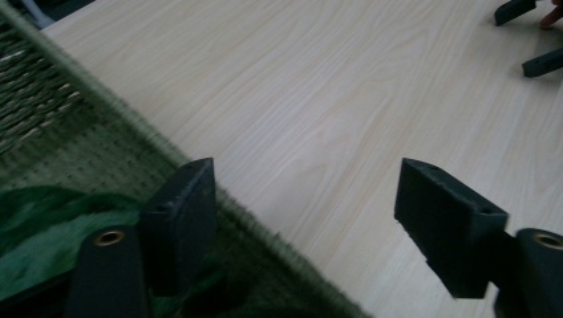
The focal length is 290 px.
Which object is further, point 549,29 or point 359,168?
point 549,29

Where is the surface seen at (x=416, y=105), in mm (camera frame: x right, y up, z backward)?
(139, 56, -297)

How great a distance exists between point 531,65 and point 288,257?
353 millimetres

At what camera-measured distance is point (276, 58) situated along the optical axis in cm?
32.5

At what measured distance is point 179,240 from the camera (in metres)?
0.07

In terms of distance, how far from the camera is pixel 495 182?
25.8 centimetres

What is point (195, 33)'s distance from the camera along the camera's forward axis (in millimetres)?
343

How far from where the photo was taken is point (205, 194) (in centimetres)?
8.7

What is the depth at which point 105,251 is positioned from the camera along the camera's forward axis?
0.06 m

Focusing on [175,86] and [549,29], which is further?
[549,29]

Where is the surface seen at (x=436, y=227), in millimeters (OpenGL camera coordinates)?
(44, -19, -81)

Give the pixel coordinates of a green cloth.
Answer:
[45, 232]

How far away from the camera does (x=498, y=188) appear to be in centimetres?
25.5

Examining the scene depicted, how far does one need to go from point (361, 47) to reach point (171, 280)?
1.098 feet

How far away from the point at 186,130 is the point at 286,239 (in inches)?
5.49

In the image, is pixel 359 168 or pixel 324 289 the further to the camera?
pixel 359 168

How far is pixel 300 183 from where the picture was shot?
9.96 inches

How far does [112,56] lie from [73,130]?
104mm
